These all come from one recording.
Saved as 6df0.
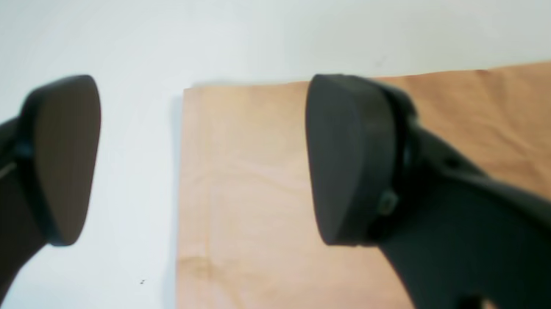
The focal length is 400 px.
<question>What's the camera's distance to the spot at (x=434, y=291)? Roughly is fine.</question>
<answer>82 millimeters</answer>
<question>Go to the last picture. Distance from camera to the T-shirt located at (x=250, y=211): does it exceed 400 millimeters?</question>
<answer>no</answer>
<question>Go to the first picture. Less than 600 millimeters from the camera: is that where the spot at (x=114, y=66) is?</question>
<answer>yes</answer>
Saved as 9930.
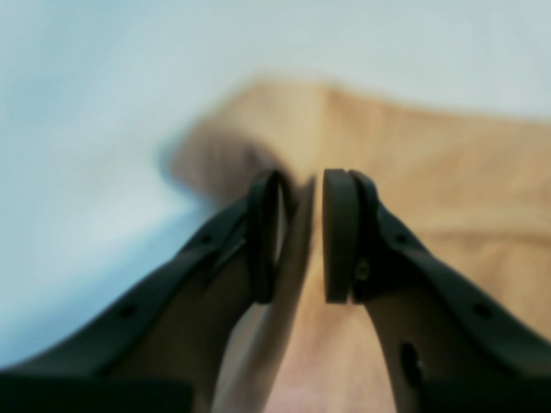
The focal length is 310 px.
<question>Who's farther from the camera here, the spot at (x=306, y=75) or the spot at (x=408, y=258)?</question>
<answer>the spot at (x=306, y=75)</answer>
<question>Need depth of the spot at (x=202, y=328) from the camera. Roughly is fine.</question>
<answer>79 millimeters</answer>
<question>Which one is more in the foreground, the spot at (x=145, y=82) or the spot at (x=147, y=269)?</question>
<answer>the spot at (x=147, y=269)</answer>
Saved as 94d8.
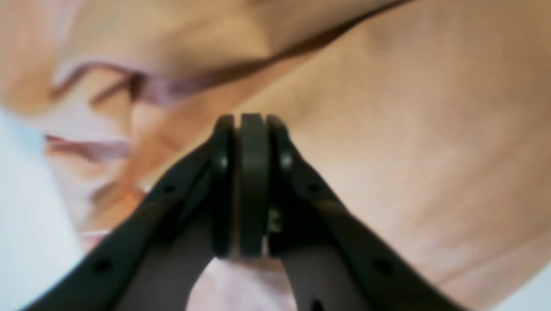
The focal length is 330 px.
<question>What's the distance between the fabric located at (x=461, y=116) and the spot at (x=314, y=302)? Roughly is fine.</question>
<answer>86 millimeters</answer>
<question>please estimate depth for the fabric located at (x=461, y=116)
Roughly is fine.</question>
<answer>124 millimeters</answer>
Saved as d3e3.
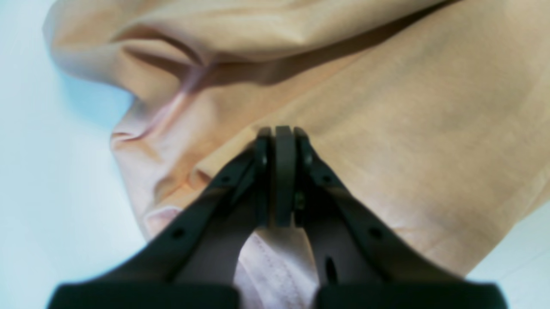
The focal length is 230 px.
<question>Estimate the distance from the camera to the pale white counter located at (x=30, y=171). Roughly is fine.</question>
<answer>150 millimeters</answer>
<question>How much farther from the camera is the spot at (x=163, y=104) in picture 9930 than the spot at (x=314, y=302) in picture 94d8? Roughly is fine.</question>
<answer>76 millimeters</answer>
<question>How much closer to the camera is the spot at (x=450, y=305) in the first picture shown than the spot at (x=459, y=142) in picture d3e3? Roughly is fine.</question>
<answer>40 millimeters</answer>
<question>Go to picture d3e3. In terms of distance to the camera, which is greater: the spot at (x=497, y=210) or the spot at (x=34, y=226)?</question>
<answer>the spot at (x=34, y=226)</answer>
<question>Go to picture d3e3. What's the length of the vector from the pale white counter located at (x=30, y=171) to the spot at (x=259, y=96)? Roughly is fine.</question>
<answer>159 millimeters</answer>
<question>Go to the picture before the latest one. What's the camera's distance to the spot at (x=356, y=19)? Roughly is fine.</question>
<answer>130 millimeters</answer>
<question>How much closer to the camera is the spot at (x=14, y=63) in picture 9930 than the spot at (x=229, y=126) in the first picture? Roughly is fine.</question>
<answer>141 millimeters</answer>
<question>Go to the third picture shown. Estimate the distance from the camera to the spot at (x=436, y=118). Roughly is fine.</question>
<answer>125 millimeters</answer>
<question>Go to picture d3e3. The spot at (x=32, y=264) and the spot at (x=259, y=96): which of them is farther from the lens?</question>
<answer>the spot at (x=32, y=264)</answer>
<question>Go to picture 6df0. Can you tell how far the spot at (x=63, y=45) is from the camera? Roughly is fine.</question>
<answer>362 millimeters</answer>
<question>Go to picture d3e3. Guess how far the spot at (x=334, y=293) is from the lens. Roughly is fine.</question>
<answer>41 millimeters</answer>
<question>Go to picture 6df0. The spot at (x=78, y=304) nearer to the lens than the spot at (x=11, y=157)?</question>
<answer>no</answer>
